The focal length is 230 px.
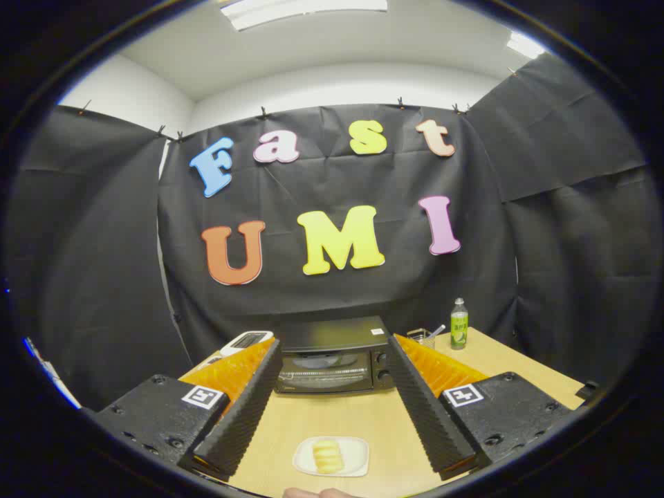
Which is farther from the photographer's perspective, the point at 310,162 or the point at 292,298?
the point at 310,162

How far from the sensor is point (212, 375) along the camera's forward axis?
83mm

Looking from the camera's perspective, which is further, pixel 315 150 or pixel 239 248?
pixel 315 150

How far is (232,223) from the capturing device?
3.281ft

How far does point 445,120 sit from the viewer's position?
3.495 ft

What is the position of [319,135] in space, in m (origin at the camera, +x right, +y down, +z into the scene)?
(-0.068, -0.711, 1.097)

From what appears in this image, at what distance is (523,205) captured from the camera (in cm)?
78.6

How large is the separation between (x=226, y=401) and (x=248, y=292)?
92.9 cm

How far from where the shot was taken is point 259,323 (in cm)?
89.2

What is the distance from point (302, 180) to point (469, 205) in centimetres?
85.3

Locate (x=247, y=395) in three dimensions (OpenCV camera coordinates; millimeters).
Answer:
(-37, 72, 73)

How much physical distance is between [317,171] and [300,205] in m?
0.222

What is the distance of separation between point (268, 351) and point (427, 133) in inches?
54.71

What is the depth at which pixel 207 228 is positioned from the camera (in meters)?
0.996

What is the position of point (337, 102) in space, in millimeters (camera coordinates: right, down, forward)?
(30, -1167, 1247)

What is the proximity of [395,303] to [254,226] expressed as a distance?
0.735 meters

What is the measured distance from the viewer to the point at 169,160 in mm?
1040

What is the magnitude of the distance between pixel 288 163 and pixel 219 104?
4.869 ft

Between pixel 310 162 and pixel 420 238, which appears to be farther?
pixel 310 162

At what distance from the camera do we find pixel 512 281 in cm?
87.9

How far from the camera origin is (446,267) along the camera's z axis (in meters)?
0.942
